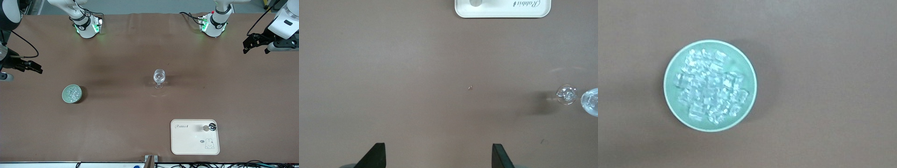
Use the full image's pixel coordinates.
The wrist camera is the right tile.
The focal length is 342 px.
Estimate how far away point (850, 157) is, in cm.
57.4
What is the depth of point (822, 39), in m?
0.54
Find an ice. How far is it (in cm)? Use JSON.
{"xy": [709, 83], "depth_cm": 52.1}
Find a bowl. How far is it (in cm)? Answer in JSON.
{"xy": [669, 91], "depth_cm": 50.3}
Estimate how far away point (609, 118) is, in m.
0.55
